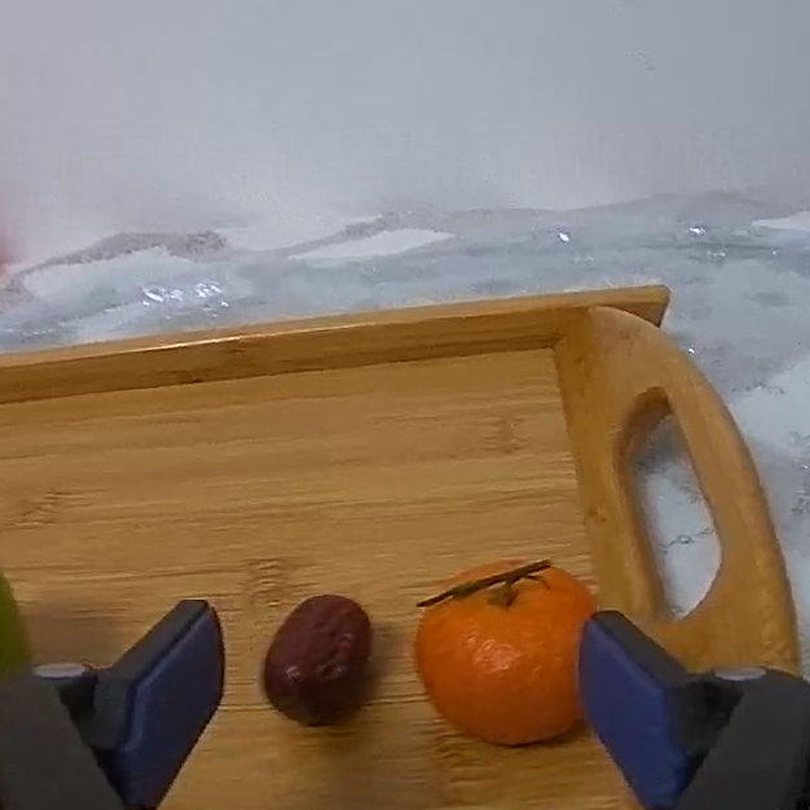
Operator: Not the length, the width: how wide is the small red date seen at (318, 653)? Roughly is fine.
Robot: Probably around 2cm.
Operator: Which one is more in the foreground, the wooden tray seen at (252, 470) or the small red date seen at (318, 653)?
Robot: I'd say the small red date.
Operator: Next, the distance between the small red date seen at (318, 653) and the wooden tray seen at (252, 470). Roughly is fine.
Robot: Around 11cm, point to point.
